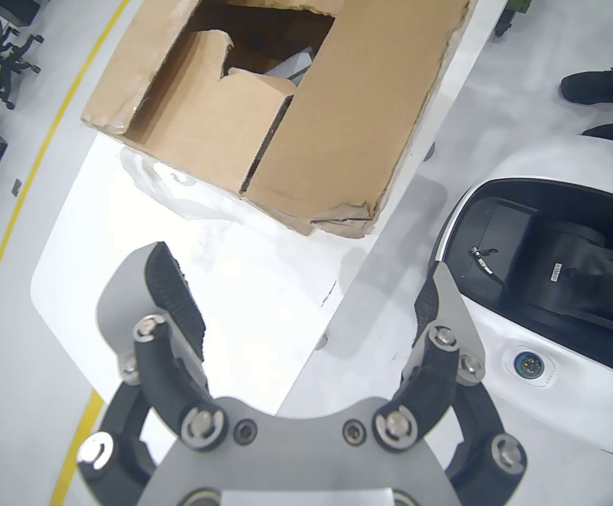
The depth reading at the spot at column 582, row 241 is 52.1 centimeters.
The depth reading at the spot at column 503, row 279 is 57.0 centimeters.
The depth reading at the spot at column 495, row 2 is 31.0 centimeters.
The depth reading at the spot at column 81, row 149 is 150.4 centimeters.
